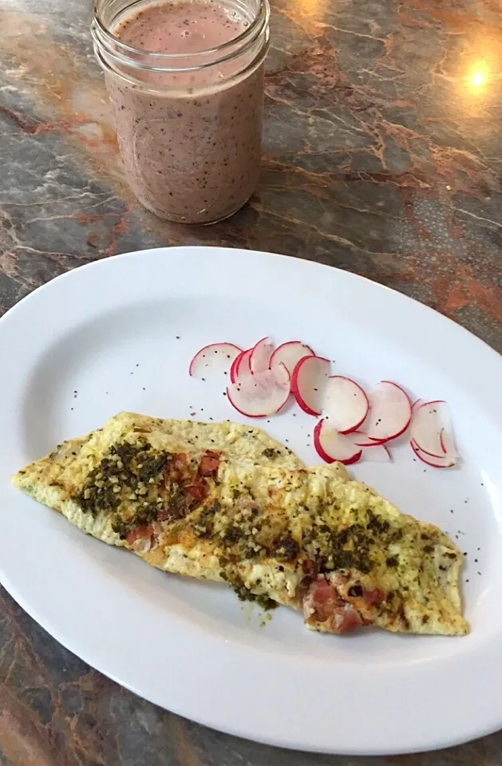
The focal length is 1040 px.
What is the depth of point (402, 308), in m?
0.482
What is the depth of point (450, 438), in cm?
45.7
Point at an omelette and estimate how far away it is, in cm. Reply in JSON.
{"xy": [255, 524], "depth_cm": 43.2}
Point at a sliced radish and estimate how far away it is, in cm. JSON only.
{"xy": [261, 392], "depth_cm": 47.8}
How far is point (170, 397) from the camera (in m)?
0.481
